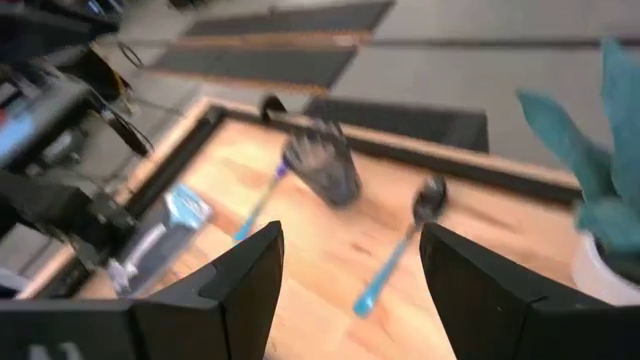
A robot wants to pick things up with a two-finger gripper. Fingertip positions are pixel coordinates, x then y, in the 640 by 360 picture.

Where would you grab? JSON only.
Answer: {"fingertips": [[409, 199], [453, 205]]}

